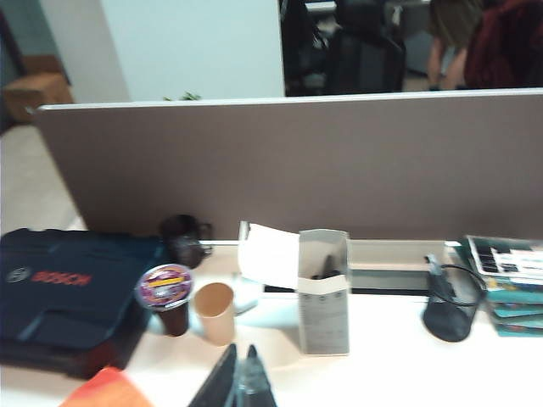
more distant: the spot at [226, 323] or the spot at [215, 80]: The spot at [215, 80]
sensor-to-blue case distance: 70 cm
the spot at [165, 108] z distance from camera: 70 cm
